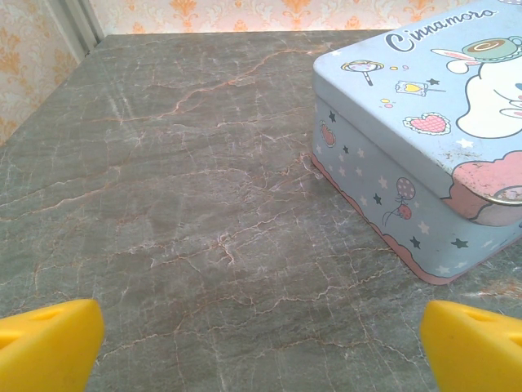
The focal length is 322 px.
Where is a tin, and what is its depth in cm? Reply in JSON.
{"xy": [408, 138], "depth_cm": 13.8}
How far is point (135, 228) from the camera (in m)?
0.213
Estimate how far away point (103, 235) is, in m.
0.212
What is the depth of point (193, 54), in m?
0.365
